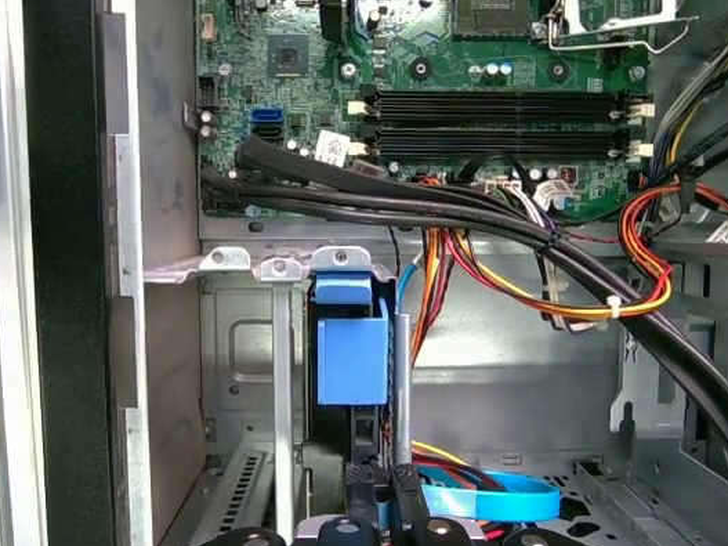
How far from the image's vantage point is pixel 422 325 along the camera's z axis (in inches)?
10.00

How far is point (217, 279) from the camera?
1.028 feet

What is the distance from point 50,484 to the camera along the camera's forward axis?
0.146 metres

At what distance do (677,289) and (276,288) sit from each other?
0.235 metres

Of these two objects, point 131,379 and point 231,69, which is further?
point 231,69

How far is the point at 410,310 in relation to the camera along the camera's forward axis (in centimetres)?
32.1

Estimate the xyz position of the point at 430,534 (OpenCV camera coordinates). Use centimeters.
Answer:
(1.3, 5.1, 10.8)

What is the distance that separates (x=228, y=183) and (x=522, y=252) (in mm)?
173

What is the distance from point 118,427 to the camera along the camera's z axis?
0.496 ft

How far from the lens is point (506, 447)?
1.087ft

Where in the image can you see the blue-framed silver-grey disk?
(352,347)

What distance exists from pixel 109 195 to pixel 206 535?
0.151m

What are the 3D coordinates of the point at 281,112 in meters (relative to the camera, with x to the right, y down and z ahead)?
(-0.044, -0.085, 0.288)

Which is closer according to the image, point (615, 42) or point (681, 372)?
point (681, 372)

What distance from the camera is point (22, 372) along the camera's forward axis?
0.316 meters

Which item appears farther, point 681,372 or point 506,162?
point 506,162

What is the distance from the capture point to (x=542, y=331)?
0.329 meters

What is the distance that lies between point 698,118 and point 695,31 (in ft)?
0.169
